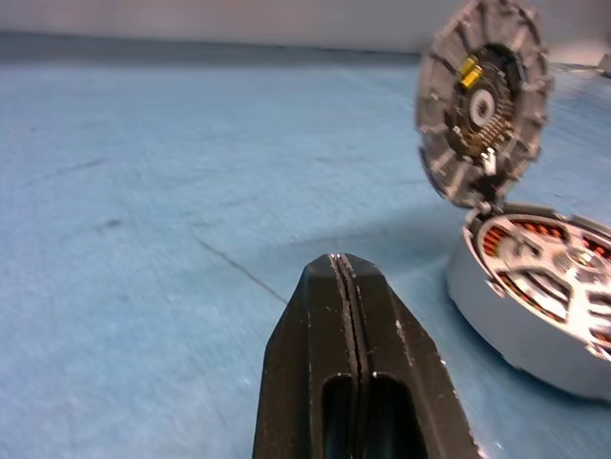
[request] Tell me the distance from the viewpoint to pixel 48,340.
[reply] 13.1 cm
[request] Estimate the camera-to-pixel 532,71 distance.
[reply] 17.7 cm
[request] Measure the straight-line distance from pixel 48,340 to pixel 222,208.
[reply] 10.6 cm
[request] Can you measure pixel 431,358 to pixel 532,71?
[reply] 17.1 cm
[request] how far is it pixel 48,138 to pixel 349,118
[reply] 25.0 cm
